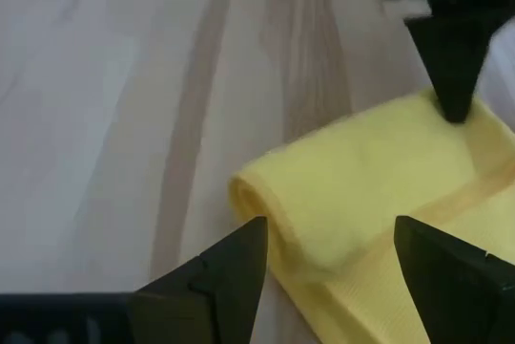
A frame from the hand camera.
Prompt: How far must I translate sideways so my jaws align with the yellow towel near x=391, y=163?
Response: 38 mm to the right.

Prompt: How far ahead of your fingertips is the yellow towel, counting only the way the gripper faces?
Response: 61 mm.

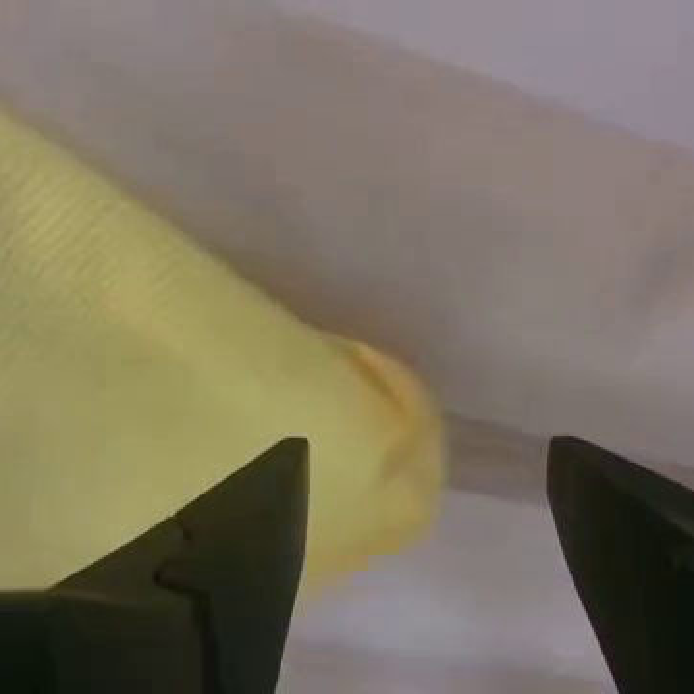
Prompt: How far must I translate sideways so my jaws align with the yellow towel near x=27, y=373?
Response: 81 mm to the left.

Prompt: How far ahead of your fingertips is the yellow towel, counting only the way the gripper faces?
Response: 23 mm.

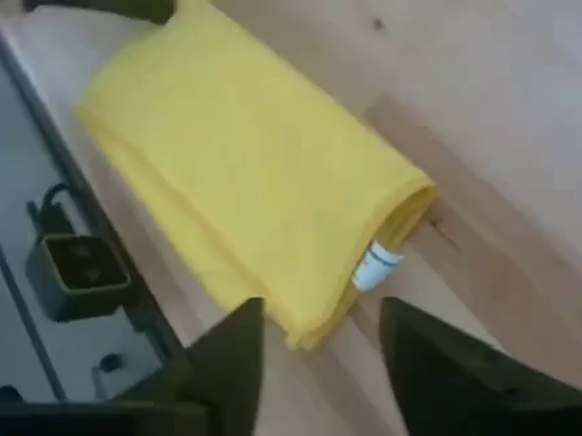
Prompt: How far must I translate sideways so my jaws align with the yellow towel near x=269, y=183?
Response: 15 mm to the left.

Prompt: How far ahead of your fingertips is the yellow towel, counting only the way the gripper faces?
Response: 107 mm.

